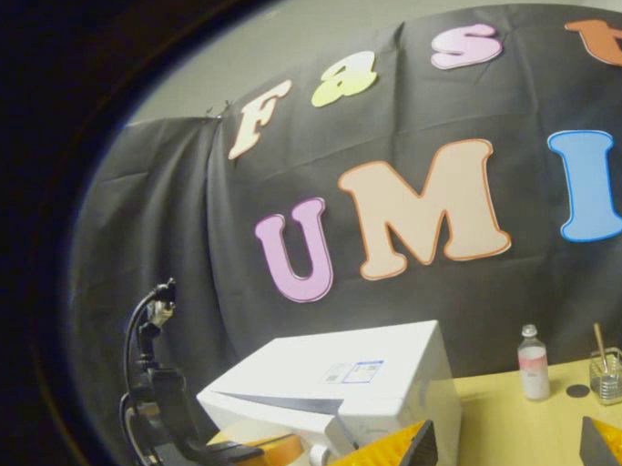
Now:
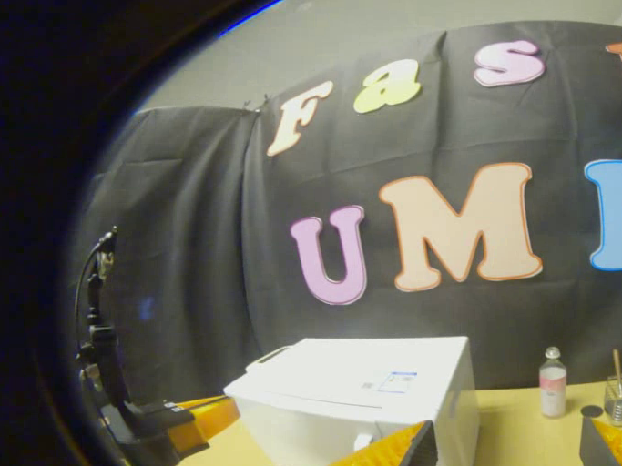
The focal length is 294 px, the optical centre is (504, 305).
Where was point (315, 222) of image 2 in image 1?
[278, 219]
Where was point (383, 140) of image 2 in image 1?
[341, 129]
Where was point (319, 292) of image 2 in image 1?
[287, 291]
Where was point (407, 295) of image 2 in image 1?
[374, 284]
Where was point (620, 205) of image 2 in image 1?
[588, 174]
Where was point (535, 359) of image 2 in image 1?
[513, 341]
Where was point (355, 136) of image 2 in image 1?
[313, 129]
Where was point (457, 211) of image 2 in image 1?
[418, 192]
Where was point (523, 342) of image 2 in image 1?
[499, 323]
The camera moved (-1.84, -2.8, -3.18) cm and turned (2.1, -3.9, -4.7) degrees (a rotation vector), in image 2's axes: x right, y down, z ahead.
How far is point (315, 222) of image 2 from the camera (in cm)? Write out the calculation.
In image 1: (278, 219)
Lens distortion: too large to triangulate
Depth ≈ 67.2 cm
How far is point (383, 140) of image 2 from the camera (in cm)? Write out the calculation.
In image 1: (341, 129)
Lens distortion: too large to triangulate
Depth ≈ 59.7 cm
